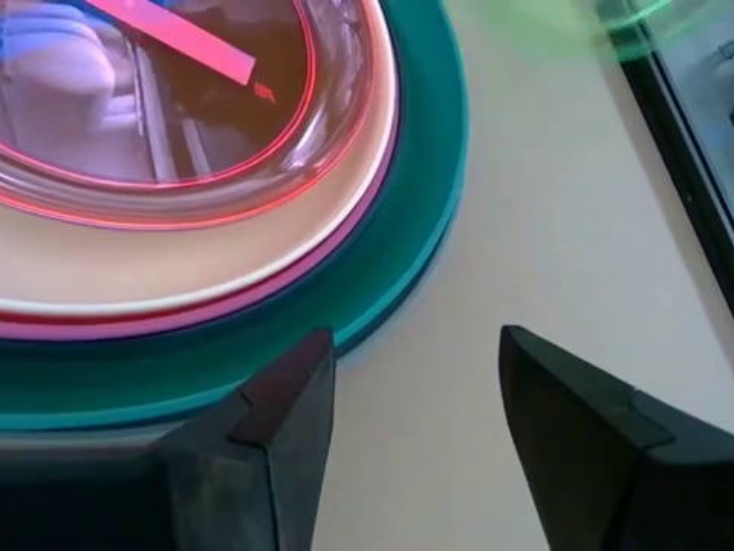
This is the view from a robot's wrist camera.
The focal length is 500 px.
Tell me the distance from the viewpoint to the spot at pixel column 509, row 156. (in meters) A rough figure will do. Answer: 0.26
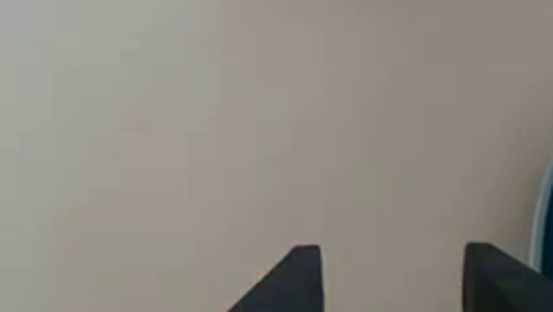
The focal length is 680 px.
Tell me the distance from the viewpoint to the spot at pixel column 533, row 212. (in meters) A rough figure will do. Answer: 0.20
